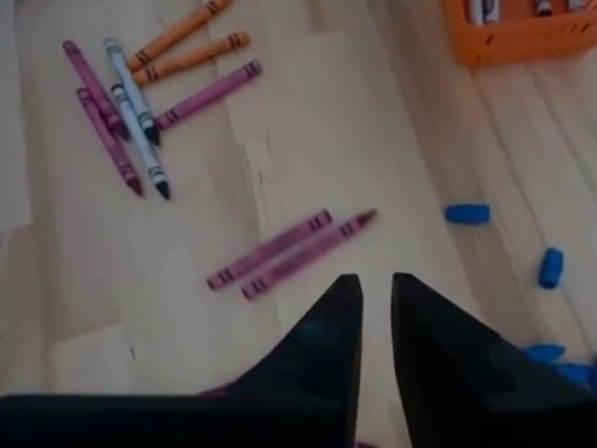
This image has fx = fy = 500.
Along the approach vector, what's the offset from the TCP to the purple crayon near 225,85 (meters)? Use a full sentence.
In the pointing direction, the distance still to close between the jaws and the purple crayon near 225,85 is 0.241 meters.
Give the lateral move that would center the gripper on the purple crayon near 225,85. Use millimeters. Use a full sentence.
I need to move sideways to line up with the purple crayon near 225,85, and the move is 78 millimeters left.
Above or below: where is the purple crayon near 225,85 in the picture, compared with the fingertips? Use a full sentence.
The purple crayon near 225,85 appears above the fingertips in the picture.
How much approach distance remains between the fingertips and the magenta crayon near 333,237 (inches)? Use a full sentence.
To be level with the magenta crayon near 333,237, the gripper must still advance 7.0 inches.
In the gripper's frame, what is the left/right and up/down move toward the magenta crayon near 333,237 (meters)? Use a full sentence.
To line the gripper up with the magenta crayon near 333,237 in its own frame, it should move 0.006 meters left and 0.065 meters down.
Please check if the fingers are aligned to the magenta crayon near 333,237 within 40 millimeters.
no
